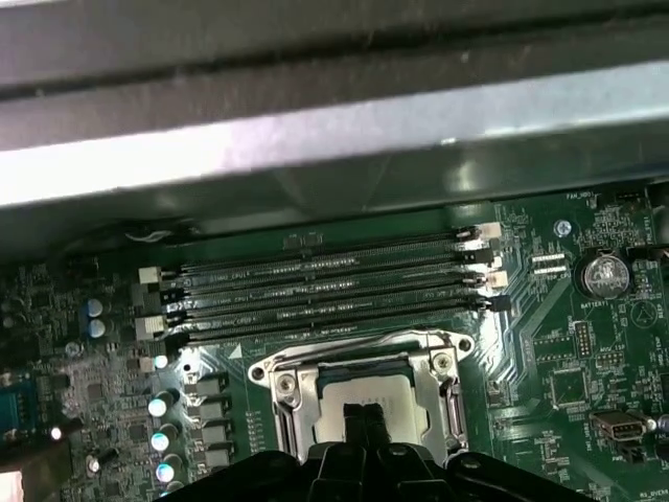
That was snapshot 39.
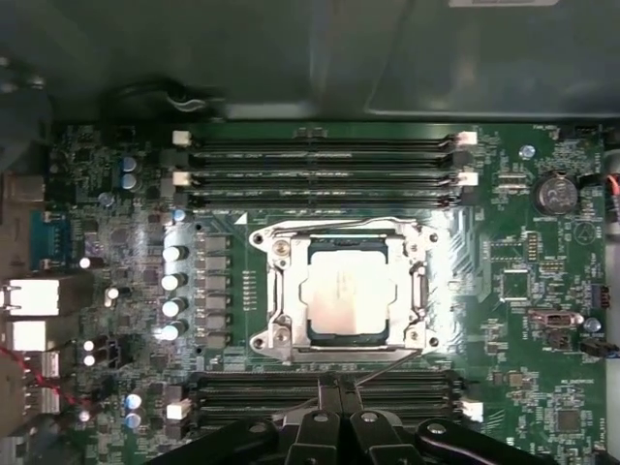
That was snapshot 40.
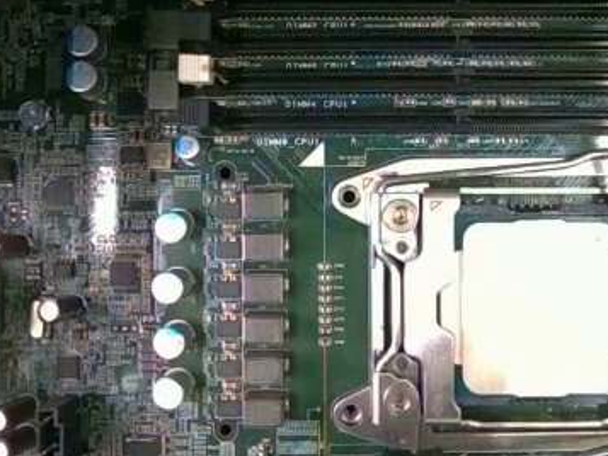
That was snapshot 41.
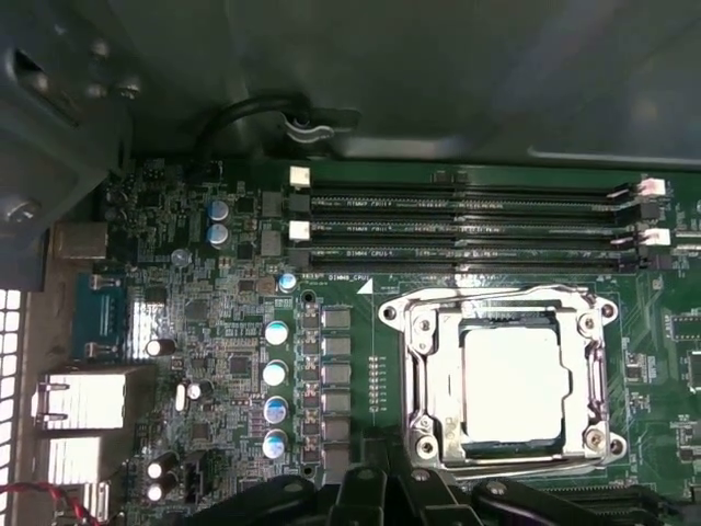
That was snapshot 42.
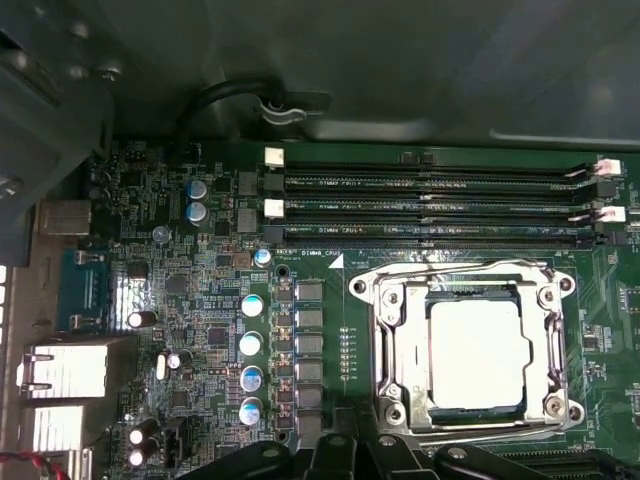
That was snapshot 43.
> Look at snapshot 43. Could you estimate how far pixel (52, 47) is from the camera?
Close to 93 mm.
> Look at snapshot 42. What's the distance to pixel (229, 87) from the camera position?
About 129 mm from the camera.
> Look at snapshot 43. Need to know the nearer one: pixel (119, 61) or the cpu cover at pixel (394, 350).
Pixel (119, 61) is closer to the camera.
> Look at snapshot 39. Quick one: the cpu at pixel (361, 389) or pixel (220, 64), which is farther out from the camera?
The cpu at pixel (361, 389).
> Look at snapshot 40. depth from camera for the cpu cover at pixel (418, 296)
The camera is 201 mm from the cpu cover at pixel (418, 296).
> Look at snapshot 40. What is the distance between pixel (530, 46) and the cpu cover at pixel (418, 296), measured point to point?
Somewhere around 121 mm.
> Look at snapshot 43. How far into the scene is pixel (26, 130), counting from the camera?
Its depth is about 91 mm.
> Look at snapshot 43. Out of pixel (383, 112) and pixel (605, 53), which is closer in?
The closer one is pixel (605, 53).
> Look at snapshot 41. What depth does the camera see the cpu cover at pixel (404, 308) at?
168 mm.
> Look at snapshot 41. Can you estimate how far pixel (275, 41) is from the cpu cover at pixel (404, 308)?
Looks like 75 mm.
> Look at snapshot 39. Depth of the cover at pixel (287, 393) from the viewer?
Maybe 180 mm.
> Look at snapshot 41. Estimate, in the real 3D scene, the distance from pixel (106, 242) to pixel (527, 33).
Somewhere around 121 mm.
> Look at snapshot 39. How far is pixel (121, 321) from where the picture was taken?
Around 187 mm.
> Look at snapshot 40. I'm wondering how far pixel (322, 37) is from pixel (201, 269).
About 129 mm, straight-line.
